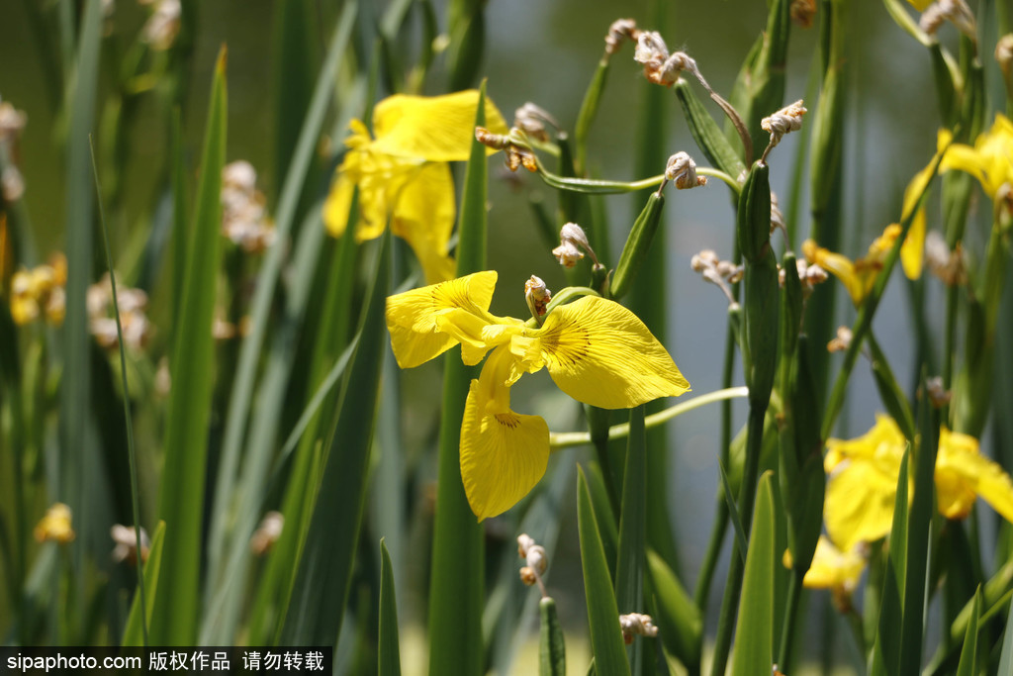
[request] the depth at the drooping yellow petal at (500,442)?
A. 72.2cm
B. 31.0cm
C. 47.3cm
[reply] B
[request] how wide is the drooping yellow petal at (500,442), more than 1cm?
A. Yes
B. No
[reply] A
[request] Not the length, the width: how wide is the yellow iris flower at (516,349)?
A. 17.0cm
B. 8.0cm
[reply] B
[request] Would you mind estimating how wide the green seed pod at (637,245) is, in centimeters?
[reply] 0.6cm.
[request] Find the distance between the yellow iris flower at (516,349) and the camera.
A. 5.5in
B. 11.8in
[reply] B
